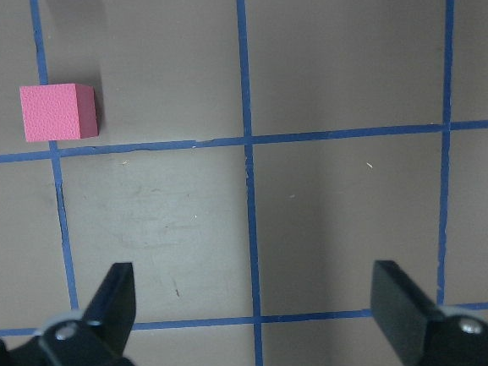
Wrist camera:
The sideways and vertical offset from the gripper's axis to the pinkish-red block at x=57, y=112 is 19.5 cm to the left and 4.7 cm up.
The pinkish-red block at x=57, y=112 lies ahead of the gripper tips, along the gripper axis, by 27.2 cm.
